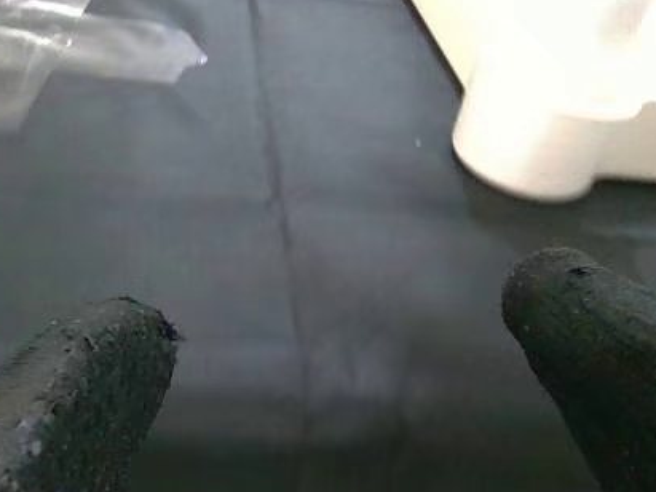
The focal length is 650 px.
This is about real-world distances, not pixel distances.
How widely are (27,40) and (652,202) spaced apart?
0.255 metres

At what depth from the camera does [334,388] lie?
15.5 cm

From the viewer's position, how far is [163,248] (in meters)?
0.179

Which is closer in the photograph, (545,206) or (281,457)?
(281,457)

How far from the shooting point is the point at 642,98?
0.219 meters

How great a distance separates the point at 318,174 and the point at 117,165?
6.7cm

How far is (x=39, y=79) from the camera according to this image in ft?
0.773

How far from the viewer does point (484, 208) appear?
0.224 m

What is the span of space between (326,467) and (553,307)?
0.073 metres

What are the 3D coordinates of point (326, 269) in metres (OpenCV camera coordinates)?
(-0.001, 0.007, 0.186)

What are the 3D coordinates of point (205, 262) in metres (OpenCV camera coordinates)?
(-0.035, 0.005, 0.178)

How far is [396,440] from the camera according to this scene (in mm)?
149

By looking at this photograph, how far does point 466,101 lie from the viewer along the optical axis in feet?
0.799

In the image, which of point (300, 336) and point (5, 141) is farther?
point (5, 141)

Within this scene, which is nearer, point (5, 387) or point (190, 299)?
point (5, 387)

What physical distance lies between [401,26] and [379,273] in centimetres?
20.4

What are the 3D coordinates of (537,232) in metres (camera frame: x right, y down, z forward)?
(0.071, -0.004, 0.219)

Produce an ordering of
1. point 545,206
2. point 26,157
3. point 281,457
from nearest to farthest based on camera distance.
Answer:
point 281,457 < point 26,157 < point 545,206

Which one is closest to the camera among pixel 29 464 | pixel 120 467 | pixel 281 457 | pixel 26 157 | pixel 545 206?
pixel 29 464

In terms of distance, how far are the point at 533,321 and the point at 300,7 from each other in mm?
284

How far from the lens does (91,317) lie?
85mm

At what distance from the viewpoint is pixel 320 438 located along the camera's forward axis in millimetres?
146

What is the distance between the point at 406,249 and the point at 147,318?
11.8cm
